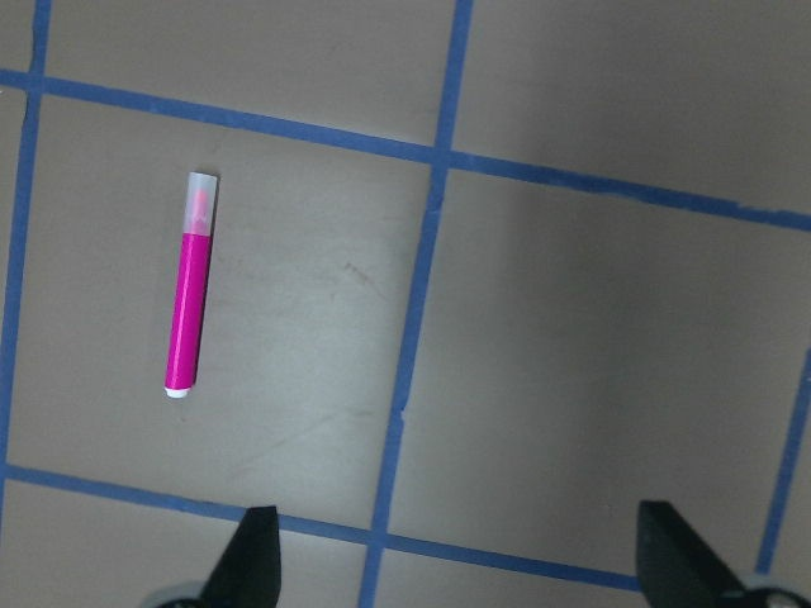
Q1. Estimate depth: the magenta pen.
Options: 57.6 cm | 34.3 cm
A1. 34.3 cm

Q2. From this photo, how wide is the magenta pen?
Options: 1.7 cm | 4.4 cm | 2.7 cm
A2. 1.7 cm

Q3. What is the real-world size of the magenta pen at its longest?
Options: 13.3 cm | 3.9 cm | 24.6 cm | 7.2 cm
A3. 13.3 cm

